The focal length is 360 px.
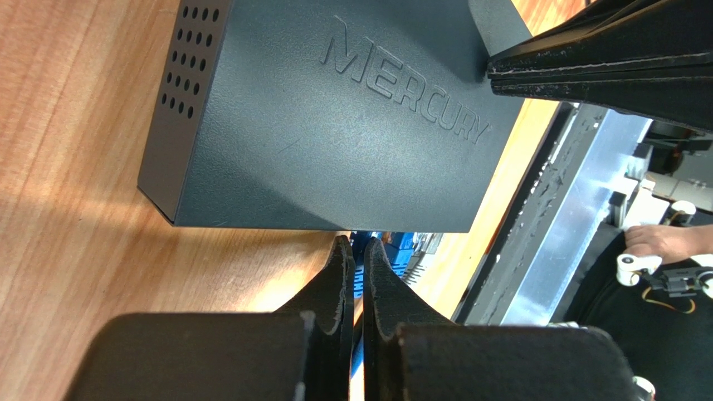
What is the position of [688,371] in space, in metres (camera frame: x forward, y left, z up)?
(0.701, -0.639, -0.328)

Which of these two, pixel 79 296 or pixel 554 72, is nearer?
pixel 79 296

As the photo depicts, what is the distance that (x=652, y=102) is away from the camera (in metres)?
0.10

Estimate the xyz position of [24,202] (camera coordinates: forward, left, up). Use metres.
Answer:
(0.077, 0.072, 0.000)

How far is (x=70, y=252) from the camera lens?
0.09 m

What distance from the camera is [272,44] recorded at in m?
0.08

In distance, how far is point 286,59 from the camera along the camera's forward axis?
0.273 ft

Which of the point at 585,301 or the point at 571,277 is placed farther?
the point at 585,301

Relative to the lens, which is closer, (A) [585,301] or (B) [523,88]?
(B) [523,88]

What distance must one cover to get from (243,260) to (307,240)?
1.10 inches

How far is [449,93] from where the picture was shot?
135 millimetres

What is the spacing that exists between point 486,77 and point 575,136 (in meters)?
0.28

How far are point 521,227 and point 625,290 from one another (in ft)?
2.20

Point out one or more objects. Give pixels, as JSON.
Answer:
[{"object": "blue plug", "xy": [360, 260]}]

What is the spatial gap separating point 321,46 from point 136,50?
0.137 feet

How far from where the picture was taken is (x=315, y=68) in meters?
0.09

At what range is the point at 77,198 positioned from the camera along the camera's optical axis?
8.3 cm

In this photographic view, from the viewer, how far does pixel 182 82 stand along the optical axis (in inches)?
3.12
